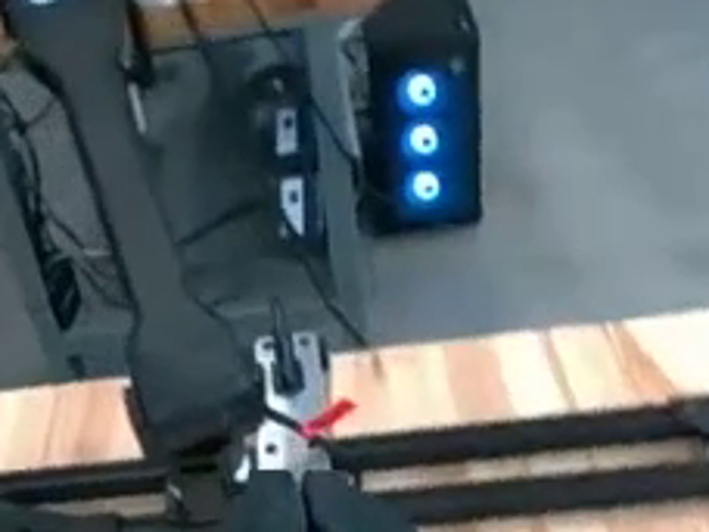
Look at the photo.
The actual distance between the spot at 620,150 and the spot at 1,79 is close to 5.3ft.
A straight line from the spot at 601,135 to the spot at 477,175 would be 1.7ft long.
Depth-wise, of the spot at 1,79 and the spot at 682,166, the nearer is the spot at 1,79.
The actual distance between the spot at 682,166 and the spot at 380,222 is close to 2.4ft.
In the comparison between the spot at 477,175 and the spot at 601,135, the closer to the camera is the spot at 477,175.
